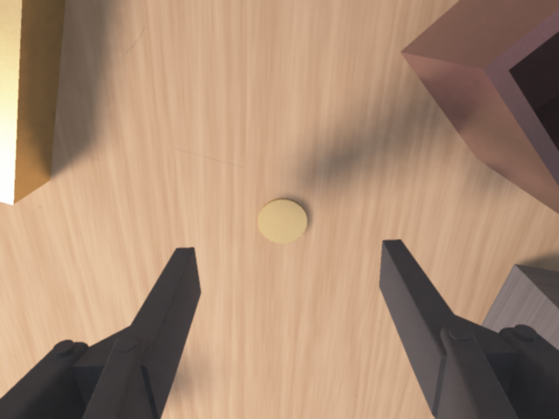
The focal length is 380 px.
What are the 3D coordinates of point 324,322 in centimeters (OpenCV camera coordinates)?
(2.4, 6.0, 20.4)

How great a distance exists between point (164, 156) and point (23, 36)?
0.206 ft

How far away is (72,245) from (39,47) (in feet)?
0.299

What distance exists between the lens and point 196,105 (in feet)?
0.511

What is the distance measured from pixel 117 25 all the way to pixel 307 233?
11.5cm

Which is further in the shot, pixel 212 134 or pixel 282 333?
pixel 282 333

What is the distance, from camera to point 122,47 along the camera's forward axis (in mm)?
147

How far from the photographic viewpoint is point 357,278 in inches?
7.53

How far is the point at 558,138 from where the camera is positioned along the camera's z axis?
13.3 centimetres

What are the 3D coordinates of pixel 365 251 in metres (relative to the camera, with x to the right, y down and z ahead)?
(0.041, 0.020, 0.185)

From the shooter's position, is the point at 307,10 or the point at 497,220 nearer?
the point at 307,10

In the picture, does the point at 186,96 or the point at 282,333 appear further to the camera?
the point at 282,333

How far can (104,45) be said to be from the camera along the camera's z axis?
14.7cm

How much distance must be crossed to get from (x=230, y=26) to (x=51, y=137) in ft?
0.286

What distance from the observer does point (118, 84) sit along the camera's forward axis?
15.3 centimetres

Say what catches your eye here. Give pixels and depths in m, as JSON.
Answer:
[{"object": "coin", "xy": [282, 220], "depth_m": 0.176}]

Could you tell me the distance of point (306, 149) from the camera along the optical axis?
163mm

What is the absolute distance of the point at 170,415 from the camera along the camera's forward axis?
0.236 meters
